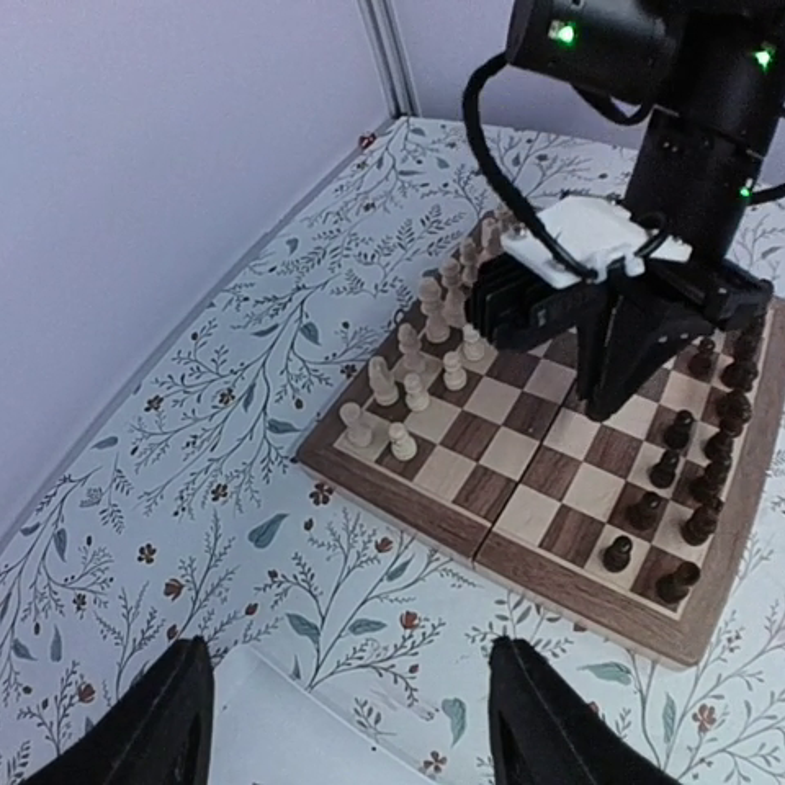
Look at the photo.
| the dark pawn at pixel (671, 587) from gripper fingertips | 23.4 centimeters |
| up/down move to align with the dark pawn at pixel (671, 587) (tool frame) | down by 11.5 centimeters |
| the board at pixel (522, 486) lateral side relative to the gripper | right |
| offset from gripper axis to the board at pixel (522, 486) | right by 10.3 centimeters, down by 10.4 centimeters |
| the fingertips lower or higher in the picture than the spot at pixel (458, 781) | higher |
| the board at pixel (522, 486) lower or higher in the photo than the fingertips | higher |
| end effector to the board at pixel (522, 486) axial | 19.9 centimeters |
